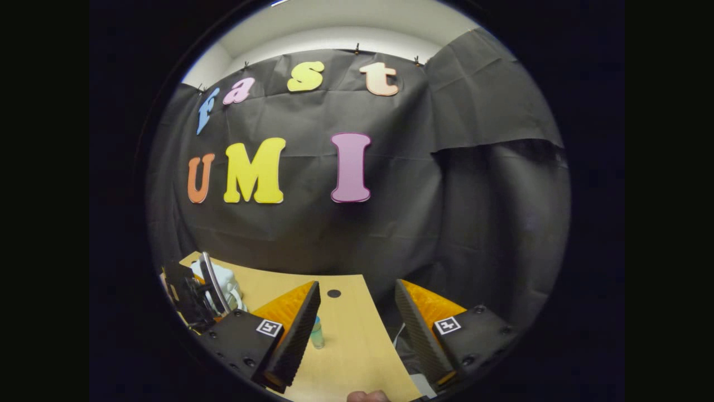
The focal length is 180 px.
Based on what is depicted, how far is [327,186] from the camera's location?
760mm

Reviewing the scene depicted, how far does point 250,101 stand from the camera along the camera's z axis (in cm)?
61.5

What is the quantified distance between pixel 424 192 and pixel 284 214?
644 mm

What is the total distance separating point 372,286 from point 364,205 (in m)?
0.469

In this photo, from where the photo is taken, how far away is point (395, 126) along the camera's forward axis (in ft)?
2.396

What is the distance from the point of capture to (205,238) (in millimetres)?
695

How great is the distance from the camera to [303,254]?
2.652 ft

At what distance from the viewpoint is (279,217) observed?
769 millimetres

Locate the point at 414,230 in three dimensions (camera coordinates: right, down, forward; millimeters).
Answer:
(287, 68, 833)

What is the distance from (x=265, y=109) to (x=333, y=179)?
1.759ft

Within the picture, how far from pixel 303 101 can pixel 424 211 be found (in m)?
0.824

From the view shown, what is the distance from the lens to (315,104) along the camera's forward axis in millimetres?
685

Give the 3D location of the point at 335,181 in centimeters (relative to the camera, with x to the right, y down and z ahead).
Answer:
(-7.8, -17.4, 75.8)

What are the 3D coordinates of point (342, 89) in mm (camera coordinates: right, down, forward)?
(-57, -694, 672)

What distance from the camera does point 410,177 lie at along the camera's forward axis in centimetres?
79.0

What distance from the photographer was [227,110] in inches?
22.86

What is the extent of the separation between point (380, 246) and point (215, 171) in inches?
34.99

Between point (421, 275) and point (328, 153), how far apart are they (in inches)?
32.62
